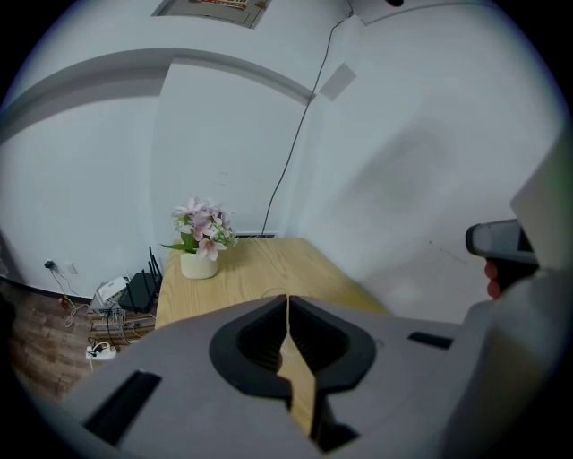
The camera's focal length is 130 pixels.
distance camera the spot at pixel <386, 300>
38.6 centimeters
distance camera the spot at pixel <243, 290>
33.7 centimeters
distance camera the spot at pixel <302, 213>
78.3 centimeters
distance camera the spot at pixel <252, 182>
62.2 centimeters
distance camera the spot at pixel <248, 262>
44.6 centimeters
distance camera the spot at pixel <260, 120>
50.2 centimeters
